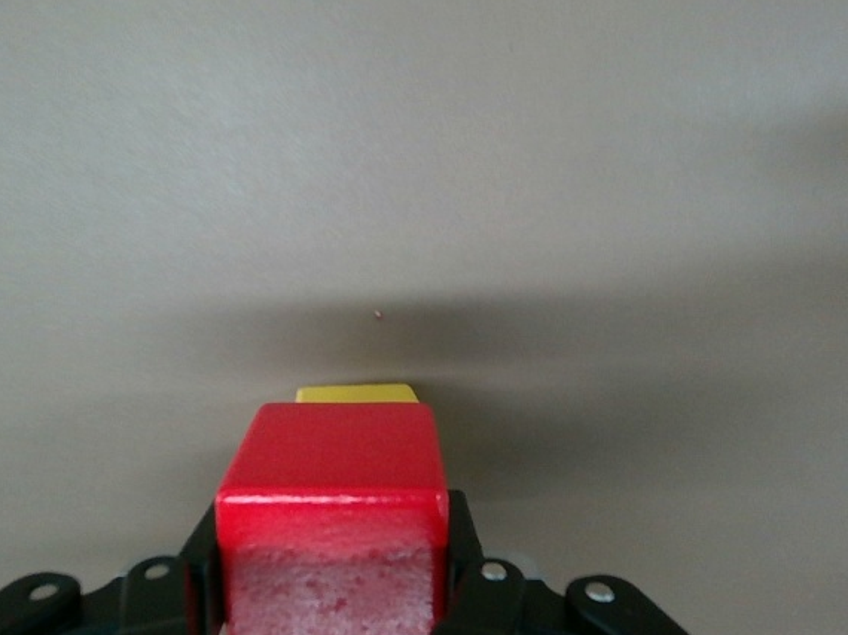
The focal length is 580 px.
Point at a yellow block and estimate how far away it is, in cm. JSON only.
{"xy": [350, 391], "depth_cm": 24.9}
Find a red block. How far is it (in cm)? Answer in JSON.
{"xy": [333, 492], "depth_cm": 12.8}
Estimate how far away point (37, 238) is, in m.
0.236
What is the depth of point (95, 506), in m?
0.251
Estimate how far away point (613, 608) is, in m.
0.101
